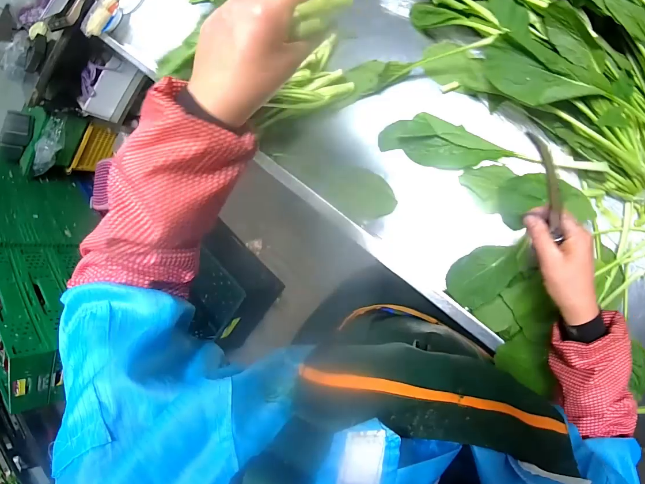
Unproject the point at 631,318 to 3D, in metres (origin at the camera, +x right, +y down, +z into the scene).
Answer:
(0.467, 0.122, 0.376)

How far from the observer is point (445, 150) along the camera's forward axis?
514 millimetres

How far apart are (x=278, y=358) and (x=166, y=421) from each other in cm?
10.1

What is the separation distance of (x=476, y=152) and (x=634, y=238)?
11.53 inches

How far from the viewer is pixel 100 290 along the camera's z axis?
25.2 cm

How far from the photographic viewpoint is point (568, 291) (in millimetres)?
278

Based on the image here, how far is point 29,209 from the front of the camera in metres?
1.348

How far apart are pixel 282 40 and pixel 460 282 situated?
41.8cm

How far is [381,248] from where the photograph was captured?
1.824ft

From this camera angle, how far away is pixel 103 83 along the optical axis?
1.445 metres

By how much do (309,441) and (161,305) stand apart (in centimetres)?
15.4

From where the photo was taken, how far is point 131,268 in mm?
258

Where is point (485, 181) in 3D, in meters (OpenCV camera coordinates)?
(0.242, -0.090, 0.483)

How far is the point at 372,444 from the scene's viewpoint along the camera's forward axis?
184 mm

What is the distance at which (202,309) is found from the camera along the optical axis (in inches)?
62.35

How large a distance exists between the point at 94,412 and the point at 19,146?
1932 mm

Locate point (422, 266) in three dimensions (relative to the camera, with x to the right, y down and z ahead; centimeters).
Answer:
(15.4, 3.9, 52.9)

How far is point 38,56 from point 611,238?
203.7cm
